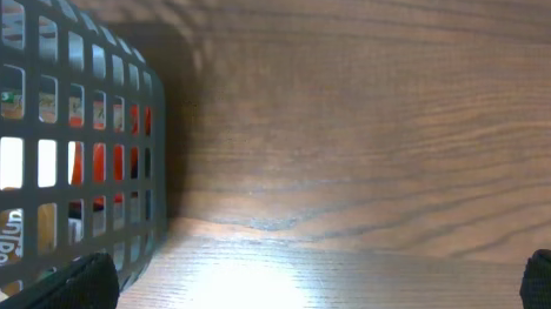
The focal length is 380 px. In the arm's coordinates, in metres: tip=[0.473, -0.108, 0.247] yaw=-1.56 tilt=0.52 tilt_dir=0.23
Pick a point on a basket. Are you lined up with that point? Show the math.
Basket: pixel (57, 113)
Where the gripper would land: (356, 204)
Offset right in the picture ≈ -0.165 m
Offset up in the picture ≈ 0.061 m
Picture right, in the arm's axes = (cos(yaw), sin(yaw)) = (cos(-1.56), sin(-1.56)) = (0.011, -1.000)
Picture up, in the arm's axes = (-sin(yaw), cos(yaw)) = (1.000, 0.011)
Move = offset right × picture right + offset up × picture up = -0.165 × (0.011, -1.000) + 0.061 × (1.000, 0.011) = (0.059, 0.166) m
New position = tip + move = (0.473, -0.108) + (0.059, 0.166) = (0.532, 0.058) m
Distance to move = √(0.059² + 0.166²) = 0.176 m
Lined up (within 0.02 m)? 0.176 ≥ 0.02, so no
